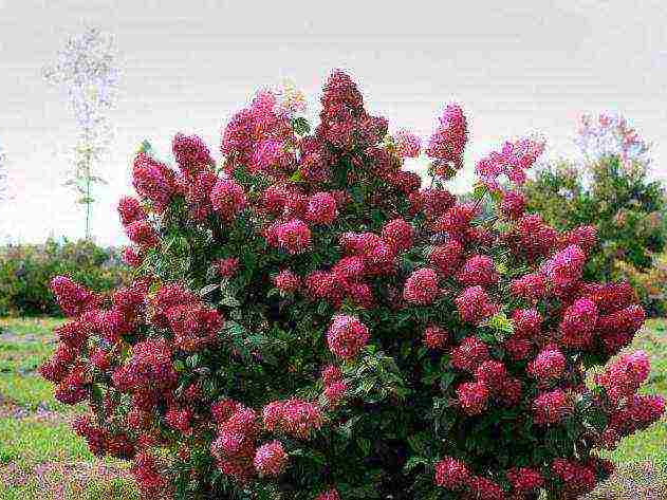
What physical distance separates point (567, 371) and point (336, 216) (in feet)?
4.31

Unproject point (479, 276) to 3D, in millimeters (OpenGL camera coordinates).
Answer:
(682, -124, -4166)

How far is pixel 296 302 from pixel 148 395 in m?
0.80

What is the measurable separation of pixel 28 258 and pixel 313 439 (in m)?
21.4

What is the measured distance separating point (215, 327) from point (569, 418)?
5.32 ft

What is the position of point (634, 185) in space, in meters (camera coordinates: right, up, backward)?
(8.37, 1.79, -24.72)

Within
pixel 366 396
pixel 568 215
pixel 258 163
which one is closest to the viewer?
pixel 366 396

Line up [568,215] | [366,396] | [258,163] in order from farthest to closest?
[568,215]
[258,163]
[366,396]

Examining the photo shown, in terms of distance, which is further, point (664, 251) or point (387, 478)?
point (664, 251)

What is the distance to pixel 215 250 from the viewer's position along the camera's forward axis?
4.31 metres

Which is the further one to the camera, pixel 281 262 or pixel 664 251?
pixel 664 251

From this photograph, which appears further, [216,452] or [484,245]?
[484,245]

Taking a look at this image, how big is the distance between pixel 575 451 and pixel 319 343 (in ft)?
4.72

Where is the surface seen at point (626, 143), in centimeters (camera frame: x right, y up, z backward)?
(1253, 457, -3804)

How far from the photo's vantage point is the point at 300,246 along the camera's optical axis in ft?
13.3

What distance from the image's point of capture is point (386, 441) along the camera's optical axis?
4142 millimetres

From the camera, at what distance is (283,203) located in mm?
4331

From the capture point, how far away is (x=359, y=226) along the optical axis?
180 inches

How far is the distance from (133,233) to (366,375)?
5.05 ft

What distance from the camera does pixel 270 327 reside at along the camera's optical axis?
4284 mm

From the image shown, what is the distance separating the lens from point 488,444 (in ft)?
13.5

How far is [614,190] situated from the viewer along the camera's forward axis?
79.8ft

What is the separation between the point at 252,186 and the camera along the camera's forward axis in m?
4.67
